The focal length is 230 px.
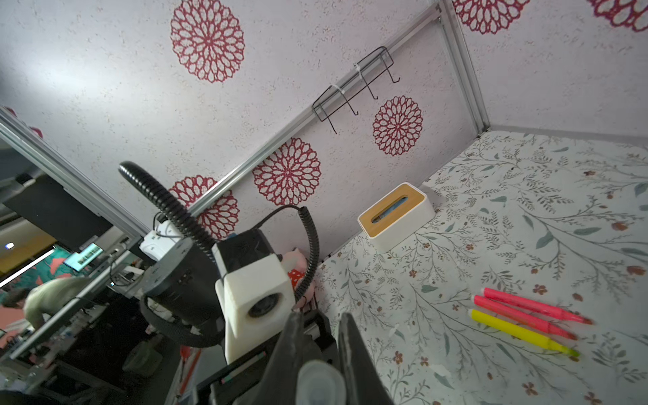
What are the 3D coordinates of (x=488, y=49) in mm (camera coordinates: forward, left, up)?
(596, -440, 363)

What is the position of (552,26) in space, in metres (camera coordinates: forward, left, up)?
(0.456, -0.466, 0.322)

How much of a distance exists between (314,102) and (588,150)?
0.606 m

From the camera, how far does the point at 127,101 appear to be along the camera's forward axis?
556 mm

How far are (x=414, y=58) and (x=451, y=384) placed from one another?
2.363 feet

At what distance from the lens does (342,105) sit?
2.114ft

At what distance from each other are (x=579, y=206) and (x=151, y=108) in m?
0.932

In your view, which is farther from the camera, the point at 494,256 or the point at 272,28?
the point at 272,28

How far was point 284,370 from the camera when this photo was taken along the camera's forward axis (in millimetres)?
64

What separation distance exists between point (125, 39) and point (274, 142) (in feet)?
1.279

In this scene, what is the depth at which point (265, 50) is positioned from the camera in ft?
1.902

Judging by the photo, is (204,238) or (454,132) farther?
(454,132)

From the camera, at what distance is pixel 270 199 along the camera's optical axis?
0.711 m

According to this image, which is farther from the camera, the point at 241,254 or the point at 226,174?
the point at 226,174

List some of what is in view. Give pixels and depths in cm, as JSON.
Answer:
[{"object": "yellow highlighter pen", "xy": [522, 333], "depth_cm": 31.9}, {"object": "wooden lid", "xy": [396, 214], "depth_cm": 58.9}]

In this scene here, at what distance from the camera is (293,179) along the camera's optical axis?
70.5 cm

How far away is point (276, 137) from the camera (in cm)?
62.9

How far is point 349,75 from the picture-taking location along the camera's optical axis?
615mm
